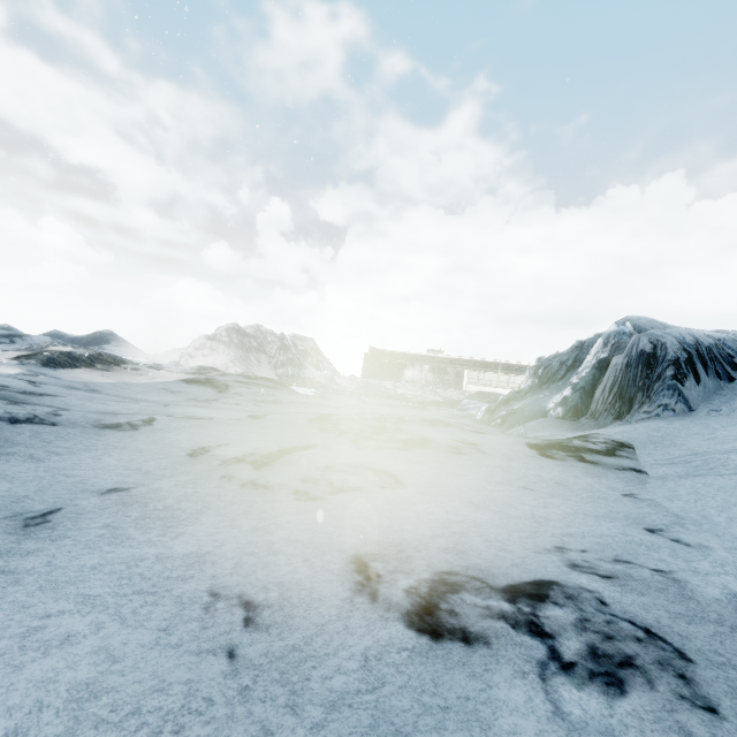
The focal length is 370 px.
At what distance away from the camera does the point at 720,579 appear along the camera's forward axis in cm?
230

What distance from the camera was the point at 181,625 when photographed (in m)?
1.54

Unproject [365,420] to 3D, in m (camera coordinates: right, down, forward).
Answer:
(-0.05, 0.98, 6.89)

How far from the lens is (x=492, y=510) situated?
332 cm

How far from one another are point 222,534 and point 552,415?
1177cm

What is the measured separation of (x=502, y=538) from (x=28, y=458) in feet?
13.5

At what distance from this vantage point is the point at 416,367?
49500mm

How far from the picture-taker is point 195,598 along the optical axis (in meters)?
1.72

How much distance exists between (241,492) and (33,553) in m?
1.37

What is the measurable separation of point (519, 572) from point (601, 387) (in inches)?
400

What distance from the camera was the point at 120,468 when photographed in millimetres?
3521

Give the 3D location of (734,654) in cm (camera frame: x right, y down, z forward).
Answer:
(161, 126, 162)

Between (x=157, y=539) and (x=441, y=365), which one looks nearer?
(x=157, y=539)

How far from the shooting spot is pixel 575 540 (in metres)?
2.78

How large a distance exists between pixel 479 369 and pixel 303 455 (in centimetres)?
4542

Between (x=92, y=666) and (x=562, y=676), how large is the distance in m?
1.72

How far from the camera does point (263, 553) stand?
85.4 inches

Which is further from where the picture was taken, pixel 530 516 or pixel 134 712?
pixel 530 516

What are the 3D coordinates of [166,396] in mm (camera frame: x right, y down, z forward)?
(-5814, 812, 10602)

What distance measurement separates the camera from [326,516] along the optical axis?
276 centimetres

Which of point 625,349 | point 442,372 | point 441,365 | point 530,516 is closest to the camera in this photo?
point 530,516

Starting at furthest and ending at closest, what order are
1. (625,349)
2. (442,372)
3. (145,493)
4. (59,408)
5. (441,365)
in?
(442,372)
(441,365)
(625,349)
(59,408)
(145,493)

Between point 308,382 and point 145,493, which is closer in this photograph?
point 145,493
